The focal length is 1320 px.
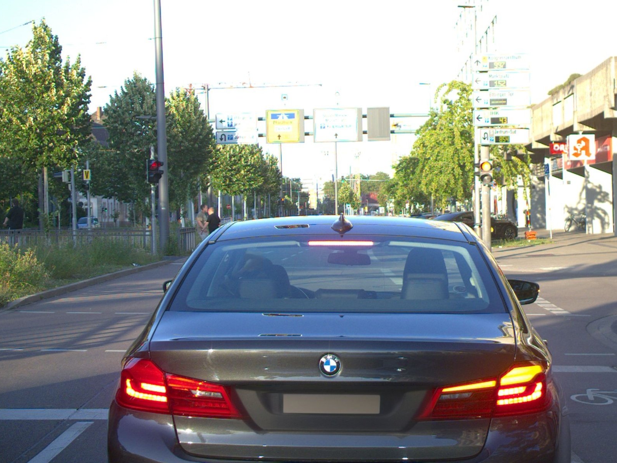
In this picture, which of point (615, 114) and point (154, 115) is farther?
point (615, 114)

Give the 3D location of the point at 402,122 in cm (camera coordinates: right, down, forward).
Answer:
(532, -616, 7489)

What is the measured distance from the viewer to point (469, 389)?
460cm

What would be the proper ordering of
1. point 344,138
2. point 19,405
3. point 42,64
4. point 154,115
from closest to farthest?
point 19,405 < point 42,64 < point 154,115 < point 344,138

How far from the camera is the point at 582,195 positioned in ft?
228

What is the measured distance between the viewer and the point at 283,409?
4582 mm

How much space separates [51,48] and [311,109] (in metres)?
40.1

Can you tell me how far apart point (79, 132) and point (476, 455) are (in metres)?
30.9

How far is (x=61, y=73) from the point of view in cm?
3431

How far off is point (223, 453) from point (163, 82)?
4865 cm

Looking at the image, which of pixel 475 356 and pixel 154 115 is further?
pixel 154 115

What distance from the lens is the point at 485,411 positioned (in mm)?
4541

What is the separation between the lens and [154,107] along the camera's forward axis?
169 feet

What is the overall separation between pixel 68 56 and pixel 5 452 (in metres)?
28.0

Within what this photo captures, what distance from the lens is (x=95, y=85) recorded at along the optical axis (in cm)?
3457

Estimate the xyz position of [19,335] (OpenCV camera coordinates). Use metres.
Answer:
(-3.43, 1.23, 15.73)

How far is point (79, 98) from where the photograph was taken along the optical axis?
112ft

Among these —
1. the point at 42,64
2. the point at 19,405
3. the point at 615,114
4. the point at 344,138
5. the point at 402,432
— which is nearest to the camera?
the point at 402,432

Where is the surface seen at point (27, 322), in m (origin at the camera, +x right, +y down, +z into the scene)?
(-3.71, 1.20, 17.49)

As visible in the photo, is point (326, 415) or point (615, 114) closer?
point (326, 415)

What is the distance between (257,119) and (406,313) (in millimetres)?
70437

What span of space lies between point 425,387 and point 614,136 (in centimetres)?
5594

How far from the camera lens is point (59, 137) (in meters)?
34.6
